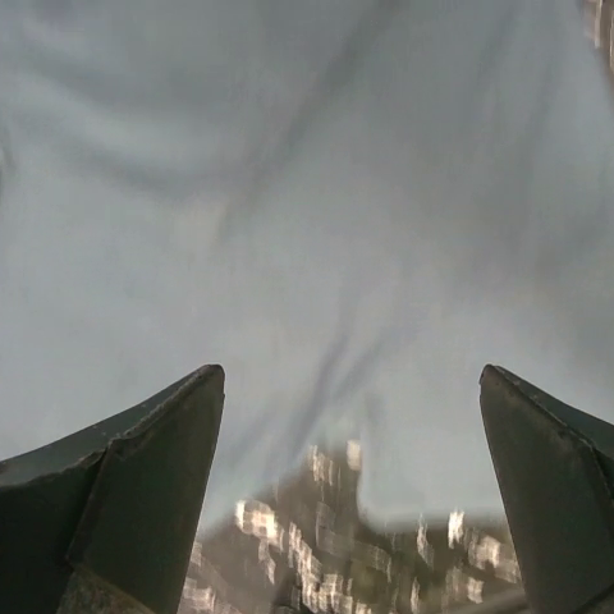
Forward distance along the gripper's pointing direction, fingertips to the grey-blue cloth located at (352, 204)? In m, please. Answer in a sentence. To be level with the grey-blue cloth, the gripper must still advance 0.122m.
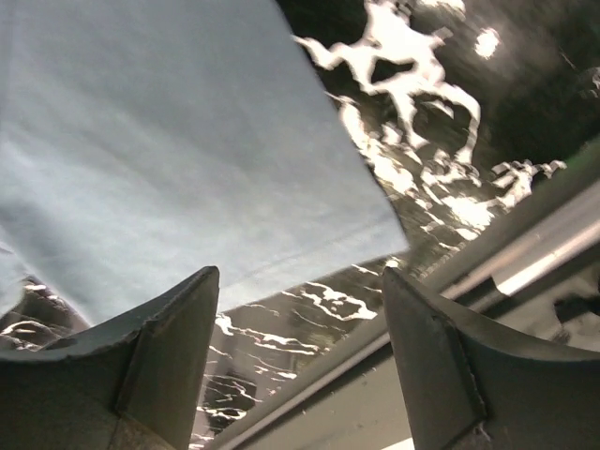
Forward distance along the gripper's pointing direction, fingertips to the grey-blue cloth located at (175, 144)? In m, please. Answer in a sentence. To be level with the grey-blue cloth, the gripper must still advance 0.047m.
